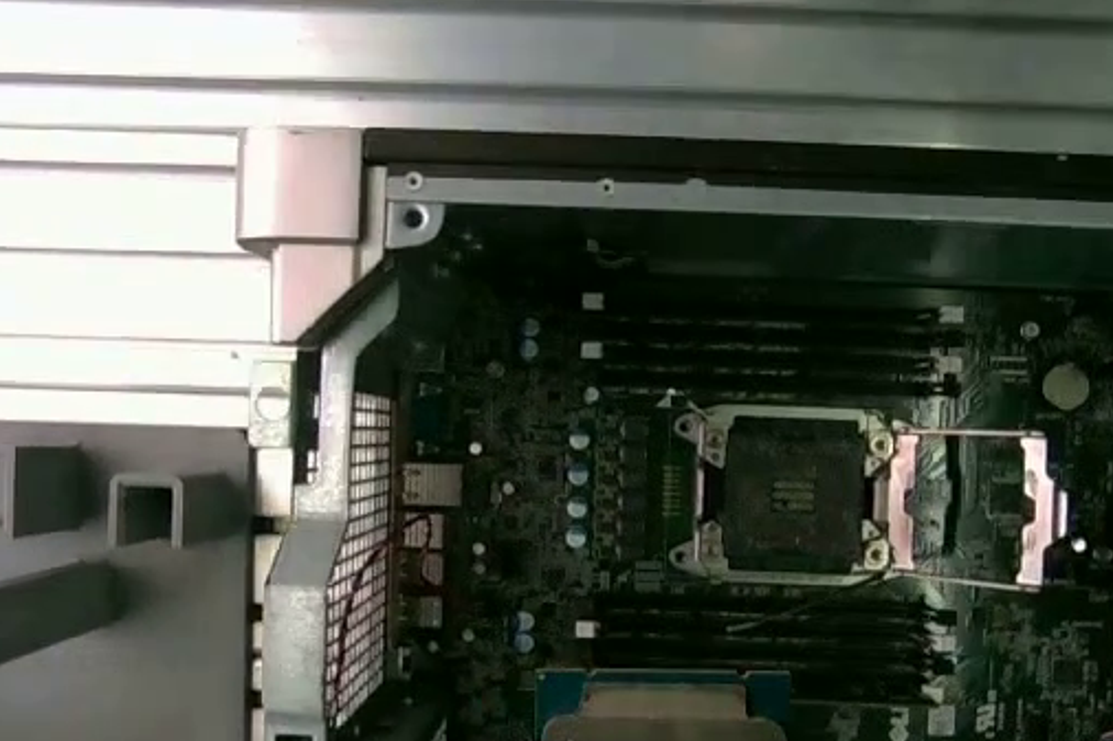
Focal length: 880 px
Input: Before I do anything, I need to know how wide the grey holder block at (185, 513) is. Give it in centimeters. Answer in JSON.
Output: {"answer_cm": 2.9}
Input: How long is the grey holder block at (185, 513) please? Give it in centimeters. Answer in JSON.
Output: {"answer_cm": 5.5}
